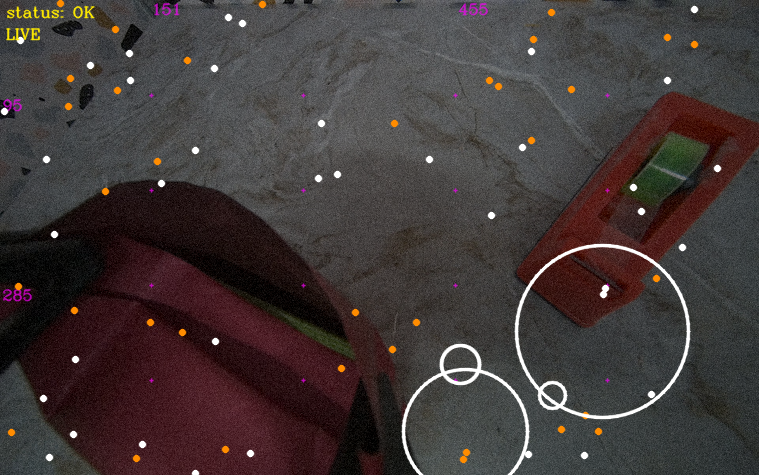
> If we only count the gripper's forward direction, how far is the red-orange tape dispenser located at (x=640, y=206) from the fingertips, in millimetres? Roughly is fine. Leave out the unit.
93
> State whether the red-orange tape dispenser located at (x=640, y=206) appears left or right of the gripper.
right
